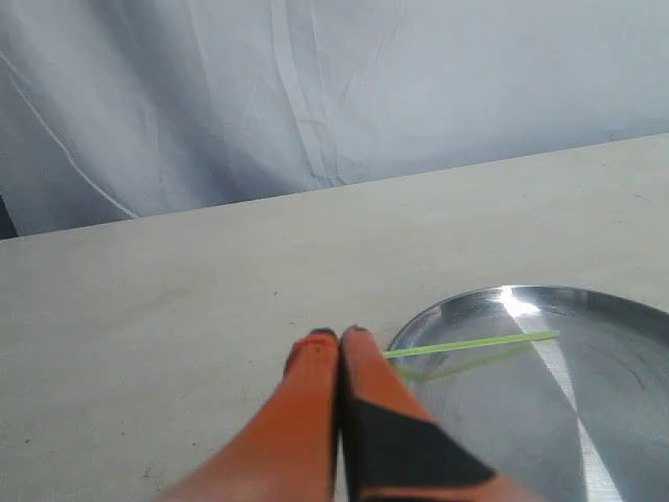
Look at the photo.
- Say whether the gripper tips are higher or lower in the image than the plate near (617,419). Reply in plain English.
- The gripper tips are higher in the image.
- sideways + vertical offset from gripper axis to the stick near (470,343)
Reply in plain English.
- Move 0.105 m to the right and 0.151 m down.
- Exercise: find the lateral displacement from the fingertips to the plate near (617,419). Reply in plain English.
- Something like 0.179 m to the right.
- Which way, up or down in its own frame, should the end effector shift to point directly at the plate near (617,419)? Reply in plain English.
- In the gripper's frame, the vertical direction toward the plate near (617,419) is down.
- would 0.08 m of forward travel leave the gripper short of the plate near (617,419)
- yes
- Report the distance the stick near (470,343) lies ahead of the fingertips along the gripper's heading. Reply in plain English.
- Estimated 0.240 m.
